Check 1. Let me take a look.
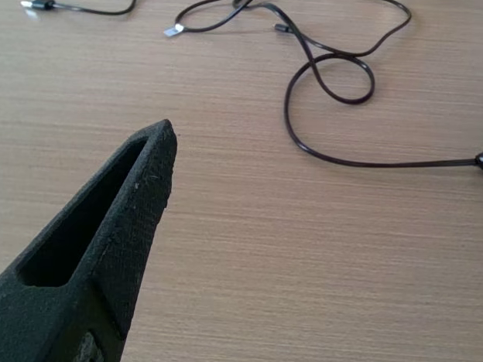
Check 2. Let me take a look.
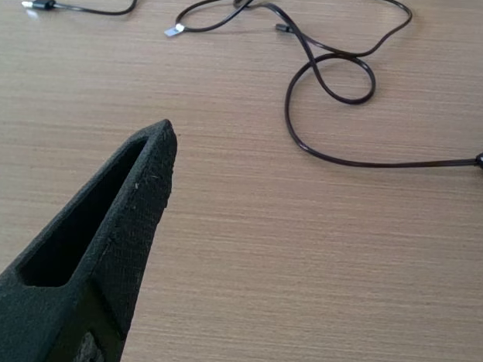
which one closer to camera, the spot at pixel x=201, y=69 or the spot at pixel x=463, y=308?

The spot at pixel x=463, y=308

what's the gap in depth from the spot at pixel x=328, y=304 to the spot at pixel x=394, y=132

Approximately 3.2 inches

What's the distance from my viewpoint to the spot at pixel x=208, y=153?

Approximately 15.1 inches

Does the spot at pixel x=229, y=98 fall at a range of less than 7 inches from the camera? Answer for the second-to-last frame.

Nope

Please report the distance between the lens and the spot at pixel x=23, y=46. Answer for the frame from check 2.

Approximately 19.0 inches

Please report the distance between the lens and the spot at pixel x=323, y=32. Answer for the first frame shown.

Approximately 18.7 inches

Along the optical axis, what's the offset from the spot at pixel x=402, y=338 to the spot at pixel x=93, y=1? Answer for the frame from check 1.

Approximately 9.7 inches

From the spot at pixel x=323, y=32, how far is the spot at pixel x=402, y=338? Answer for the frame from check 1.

Approximately 12.0 inches

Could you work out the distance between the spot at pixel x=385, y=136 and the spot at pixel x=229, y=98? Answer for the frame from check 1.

Approximately 5.2 inches

